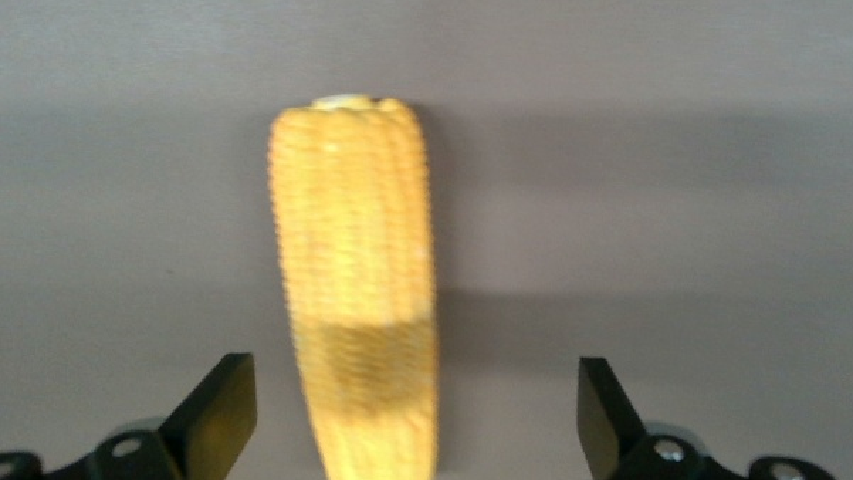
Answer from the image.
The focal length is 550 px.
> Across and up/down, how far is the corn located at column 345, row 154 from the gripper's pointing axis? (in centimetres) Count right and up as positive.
(-2, 6)
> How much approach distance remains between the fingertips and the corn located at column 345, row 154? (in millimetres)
9
